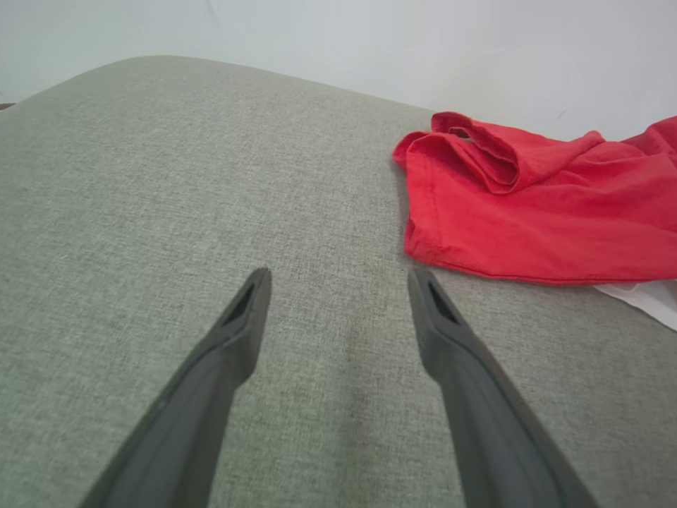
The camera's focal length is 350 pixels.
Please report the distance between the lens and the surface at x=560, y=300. 183 mm
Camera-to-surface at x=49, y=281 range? 142 mm
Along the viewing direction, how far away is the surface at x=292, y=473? 115 mm
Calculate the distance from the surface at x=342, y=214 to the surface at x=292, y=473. 133 mm
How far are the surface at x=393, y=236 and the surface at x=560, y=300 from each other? 97 mm
